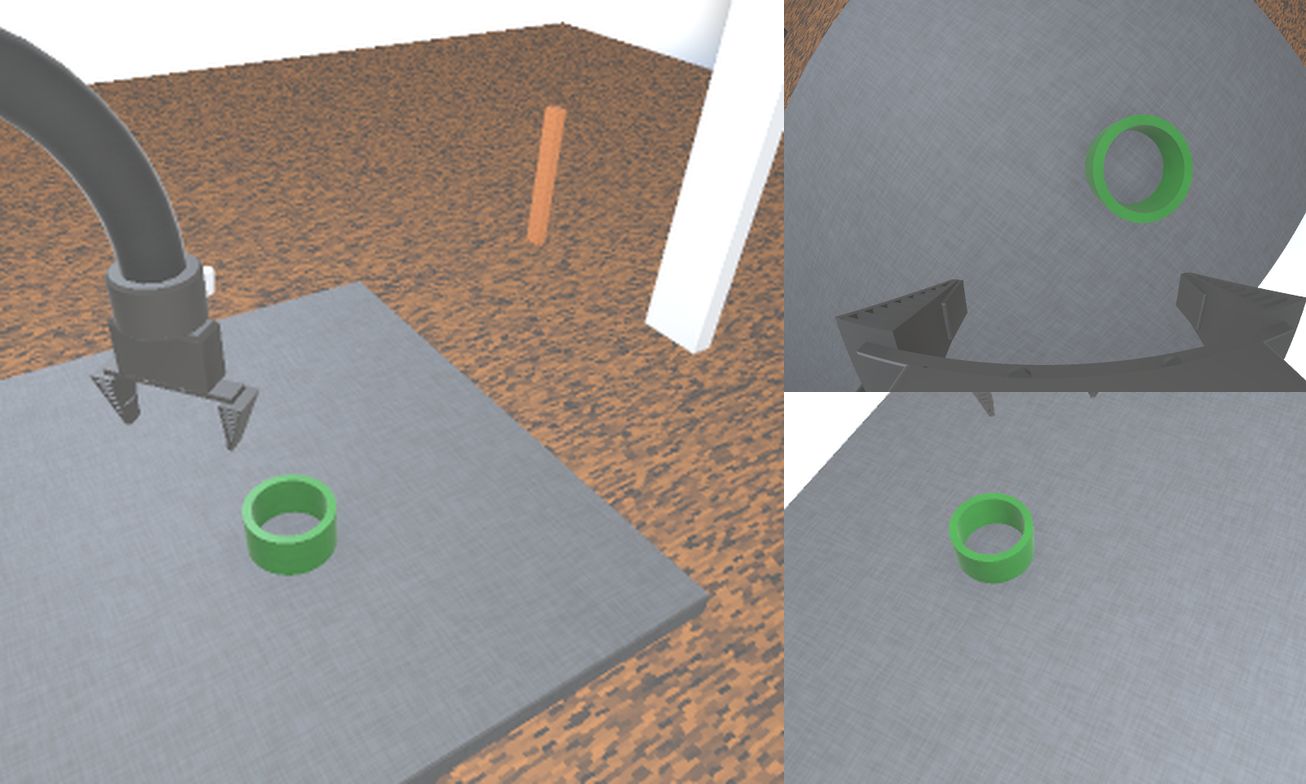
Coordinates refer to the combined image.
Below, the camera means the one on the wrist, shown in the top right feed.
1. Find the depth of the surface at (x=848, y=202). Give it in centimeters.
27.6 centimeters
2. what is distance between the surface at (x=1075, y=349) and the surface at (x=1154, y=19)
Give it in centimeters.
40.2 centimeters
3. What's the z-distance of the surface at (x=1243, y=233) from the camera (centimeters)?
27.5 centimeters
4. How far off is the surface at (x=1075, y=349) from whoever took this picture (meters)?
0.298 meters
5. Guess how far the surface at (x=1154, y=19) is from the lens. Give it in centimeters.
24.2 centimeters
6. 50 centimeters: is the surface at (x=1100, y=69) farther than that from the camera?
no
